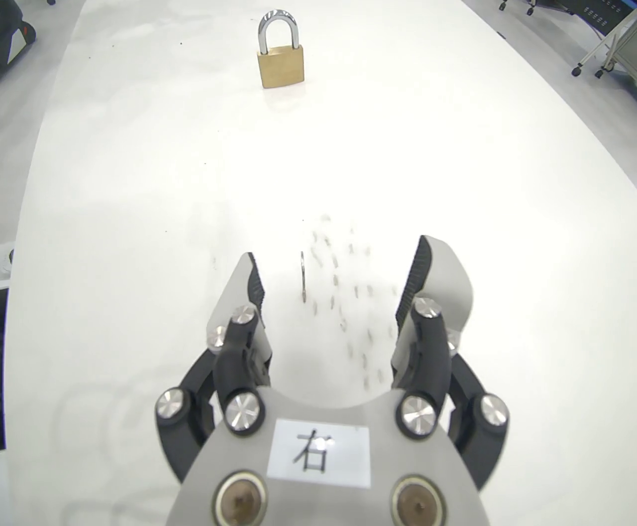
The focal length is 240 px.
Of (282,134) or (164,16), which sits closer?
(282,134)

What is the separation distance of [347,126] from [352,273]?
0.15 m

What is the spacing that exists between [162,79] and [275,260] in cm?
25.7

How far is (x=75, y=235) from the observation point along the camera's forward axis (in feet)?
0.57

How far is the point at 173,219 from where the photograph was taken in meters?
0.18

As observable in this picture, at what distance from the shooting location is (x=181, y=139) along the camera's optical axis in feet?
0.71

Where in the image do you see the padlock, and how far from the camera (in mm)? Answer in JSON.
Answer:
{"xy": [281, 66], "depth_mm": 231}

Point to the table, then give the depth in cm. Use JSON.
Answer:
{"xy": [124, 150], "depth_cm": 21.0}

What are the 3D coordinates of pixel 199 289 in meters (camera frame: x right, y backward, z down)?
(-0.086, -0.163, 0.028)

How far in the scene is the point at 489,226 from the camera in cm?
19.4

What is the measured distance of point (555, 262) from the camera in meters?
0.19

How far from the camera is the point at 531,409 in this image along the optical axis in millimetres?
142

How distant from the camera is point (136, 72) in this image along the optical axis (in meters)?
0.26

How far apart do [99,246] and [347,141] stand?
0.23 meters

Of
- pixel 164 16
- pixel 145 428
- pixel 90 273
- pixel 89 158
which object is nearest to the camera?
pixel 145 428

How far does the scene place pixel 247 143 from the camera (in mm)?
216

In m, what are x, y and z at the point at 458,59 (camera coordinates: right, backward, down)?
(0.168, -0.289, -0.239)

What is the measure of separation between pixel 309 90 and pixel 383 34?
155mm

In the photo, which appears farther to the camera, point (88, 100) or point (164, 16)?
point (164, 16)
